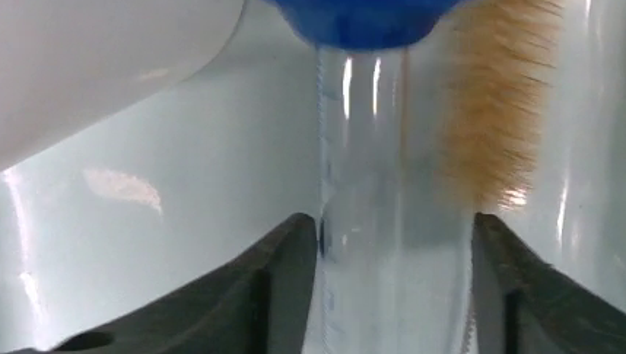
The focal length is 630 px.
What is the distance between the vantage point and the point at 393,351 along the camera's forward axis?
0.183 metres

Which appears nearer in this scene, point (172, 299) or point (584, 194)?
point (172, 299)

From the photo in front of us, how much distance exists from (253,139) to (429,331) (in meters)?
0.074

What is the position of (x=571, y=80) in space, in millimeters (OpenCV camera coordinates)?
(64, -24, 149)

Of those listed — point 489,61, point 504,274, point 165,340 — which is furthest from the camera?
point 489,61

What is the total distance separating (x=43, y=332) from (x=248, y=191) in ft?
0.248

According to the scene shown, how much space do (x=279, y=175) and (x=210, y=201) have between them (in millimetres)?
20

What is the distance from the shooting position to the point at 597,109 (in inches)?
5.90

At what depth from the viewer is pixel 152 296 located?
190mm

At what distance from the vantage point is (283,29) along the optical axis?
159 mm

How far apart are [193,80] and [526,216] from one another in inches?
3.69

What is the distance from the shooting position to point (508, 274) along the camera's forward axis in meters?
0.099

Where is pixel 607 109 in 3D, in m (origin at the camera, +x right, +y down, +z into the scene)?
(0.074, -0.017, 0.150)

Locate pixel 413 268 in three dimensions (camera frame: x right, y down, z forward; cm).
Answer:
(2.8, 2.5, 17.5)

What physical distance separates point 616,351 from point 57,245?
16.1cm

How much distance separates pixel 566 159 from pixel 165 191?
0.107 metres

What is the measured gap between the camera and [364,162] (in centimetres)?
15.7

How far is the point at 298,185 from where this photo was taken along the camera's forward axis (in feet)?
0.564

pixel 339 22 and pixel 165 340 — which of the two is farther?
pixel 339 22

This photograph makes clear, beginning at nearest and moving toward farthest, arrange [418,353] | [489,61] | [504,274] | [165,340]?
1. [165,340]
2. [504,274]
3. [489,61]
4. [418,353]

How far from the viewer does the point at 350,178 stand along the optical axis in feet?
0.522

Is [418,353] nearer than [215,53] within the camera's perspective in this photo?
No

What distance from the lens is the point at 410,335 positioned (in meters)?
0.182
